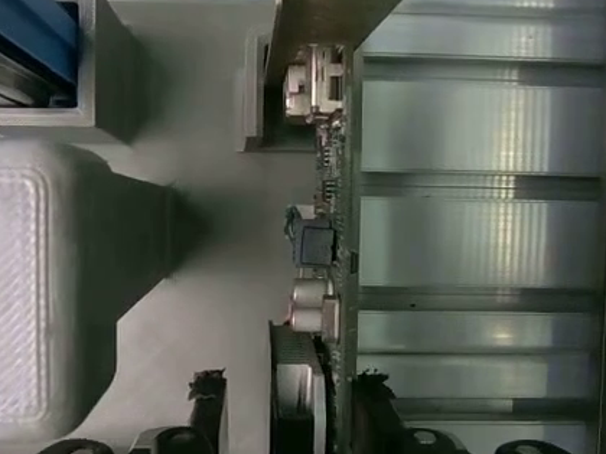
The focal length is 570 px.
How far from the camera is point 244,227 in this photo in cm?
19.0

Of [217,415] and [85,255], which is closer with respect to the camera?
[85,255]

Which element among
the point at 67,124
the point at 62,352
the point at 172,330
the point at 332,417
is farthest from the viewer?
the point at 172,330

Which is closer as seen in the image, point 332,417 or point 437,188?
point 332,417

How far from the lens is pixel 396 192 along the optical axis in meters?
0.200

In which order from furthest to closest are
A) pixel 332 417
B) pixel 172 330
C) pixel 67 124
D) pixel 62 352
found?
pixel 172 330 > pixel 67 124 > pixel 332 417 > pixel 62 352

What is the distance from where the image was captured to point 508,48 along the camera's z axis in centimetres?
20.1

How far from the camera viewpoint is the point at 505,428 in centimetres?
20.7

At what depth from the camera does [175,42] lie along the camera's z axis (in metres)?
0.186

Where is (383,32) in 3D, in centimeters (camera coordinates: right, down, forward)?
(2.7, -6.7, 19.7)

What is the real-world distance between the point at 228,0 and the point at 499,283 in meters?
0.135

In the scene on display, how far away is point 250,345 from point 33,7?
122mm

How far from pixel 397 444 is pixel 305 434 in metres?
0.020

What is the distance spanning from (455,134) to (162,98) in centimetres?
10.1

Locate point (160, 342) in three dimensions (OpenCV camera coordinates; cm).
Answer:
(-4.8, 3.9, 18.9)

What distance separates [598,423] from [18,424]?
0.199 metres

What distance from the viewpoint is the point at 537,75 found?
0.663 feet

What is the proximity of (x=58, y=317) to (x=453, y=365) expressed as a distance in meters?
0.177

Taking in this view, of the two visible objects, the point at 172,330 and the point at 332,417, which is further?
the point at 172,330

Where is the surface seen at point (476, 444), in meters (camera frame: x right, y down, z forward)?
(0.062, 0.078, 0.207)

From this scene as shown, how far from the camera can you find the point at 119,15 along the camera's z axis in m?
0.185

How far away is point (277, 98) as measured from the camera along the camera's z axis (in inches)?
6.35

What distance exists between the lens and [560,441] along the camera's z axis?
0.683 ft
